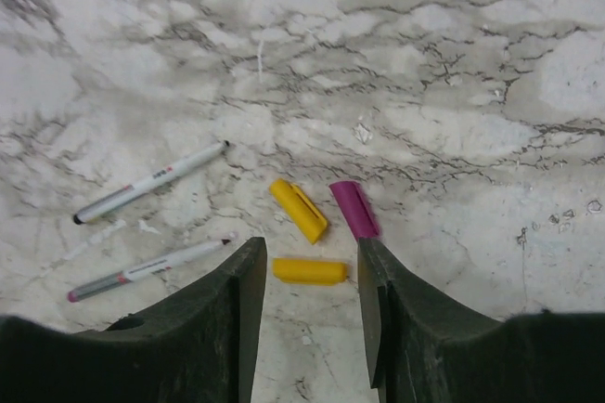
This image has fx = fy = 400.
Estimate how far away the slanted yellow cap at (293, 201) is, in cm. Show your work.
True span ≈ 4.3 cm
Edge pixels: (276, 179), (323, 237)
Span in pixels = √((323 - 276)² + (237 - 179)²) = 75 px
Distance from the camera = focal length · true span / span in pixels = 400 · 4.3 / 75 = 22.9 cm
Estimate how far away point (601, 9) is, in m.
0.191
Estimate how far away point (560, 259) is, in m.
0.196
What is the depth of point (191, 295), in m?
0.091
